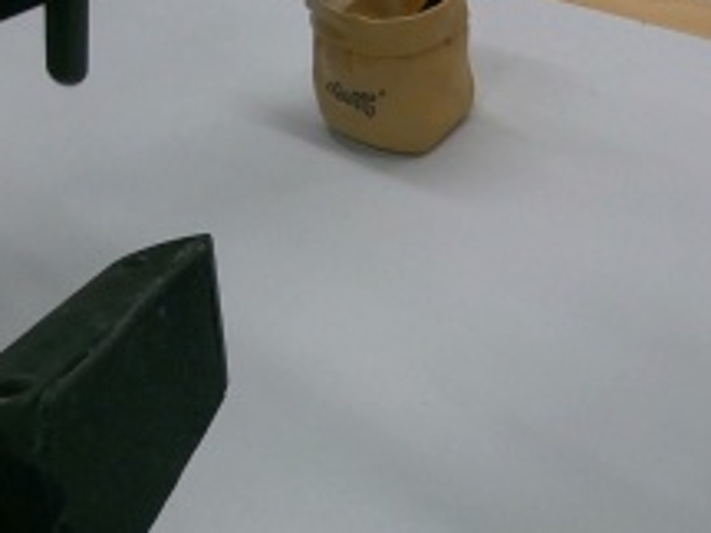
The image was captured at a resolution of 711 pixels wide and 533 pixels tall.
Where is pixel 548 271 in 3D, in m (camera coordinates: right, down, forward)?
(0.082, 0.002, 0.297)

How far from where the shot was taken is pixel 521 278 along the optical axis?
0.973ft

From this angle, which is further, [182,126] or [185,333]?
[182,126]

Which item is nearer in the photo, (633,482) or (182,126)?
(633,482)

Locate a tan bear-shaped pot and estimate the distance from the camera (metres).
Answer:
(390, 54), 0.328 metres

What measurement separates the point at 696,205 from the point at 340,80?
0.181 metres

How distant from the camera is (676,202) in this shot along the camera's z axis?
31.2 cm

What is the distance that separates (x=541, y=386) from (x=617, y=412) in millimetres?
29

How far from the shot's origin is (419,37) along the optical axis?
1.060ft

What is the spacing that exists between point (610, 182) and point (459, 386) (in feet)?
0.444

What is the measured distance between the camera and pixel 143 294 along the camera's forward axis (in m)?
0.080

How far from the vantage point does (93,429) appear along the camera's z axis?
0.234 feet

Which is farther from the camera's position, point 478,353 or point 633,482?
point 478,353

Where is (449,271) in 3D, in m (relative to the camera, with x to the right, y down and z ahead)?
(0.041, 0.002, 0.307)

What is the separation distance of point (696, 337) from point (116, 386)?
0.240m

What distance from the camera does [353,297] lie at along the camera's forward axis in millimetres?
305

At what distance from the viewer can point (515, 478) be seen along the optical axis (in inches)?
9.26

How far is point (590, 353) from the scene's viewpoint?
0.264 metres
